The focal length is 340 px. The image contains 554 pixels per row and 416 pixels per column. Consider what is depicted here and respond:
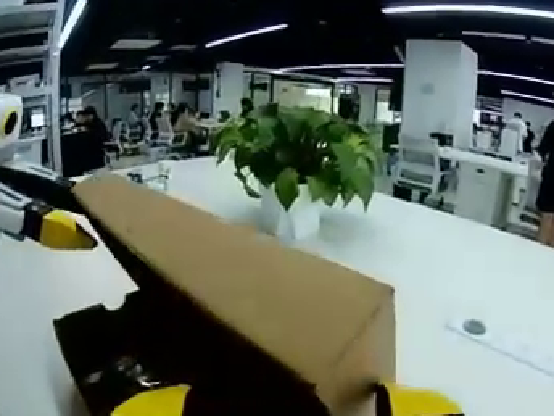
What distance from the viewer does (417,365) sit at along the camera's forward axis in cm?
36.2

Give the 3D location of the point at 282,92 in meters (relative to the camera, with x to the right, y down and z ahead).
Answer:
(0.098, -2.130, 6.020)

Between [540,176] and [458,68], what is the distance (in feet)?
10.300

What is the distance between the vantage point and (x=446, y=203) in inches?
120.85

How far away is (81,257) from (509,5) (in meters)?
4.435

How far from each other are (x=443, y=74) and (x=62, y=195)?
5745 mm

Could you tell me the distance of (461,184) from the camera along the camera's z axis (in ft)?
9.283

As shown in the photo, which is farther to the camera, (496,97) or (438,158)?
(496,97)

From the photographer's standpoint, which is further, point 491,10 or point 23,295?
point 491,10

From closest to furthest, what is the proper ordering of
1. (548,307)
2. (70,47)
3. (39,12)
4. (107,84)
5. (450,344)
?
(450,344) < (548,307) < (39,12) < (70,47) < (107,84)

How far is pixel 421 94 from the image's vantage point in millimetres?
5072

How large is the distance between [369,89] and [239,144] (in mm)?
5655

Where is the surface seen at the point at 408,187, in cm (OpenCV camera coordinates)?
(134.2, -22.4, 330.5)

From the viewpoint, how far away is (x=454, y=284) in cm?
56.0

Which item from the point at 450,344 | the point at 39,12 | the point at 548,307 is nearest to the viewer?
the point at 450,344

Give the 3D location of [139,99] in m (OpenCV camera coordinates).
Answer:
(-2.703, -2.191, 6.097)

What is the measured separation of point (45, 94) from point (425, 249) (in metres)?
2.158

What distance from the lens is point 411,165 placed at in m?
3.255

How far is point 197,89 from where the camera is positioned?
6.252 metres

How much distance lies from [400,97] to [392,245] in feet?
17.886

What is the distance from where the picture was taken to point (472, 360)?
35.9 centimetres

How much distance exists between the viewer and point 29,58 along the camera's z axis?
264.4 centimetres

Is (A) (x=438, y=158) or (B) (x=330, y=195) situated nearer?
(B) (x=330, y=195)
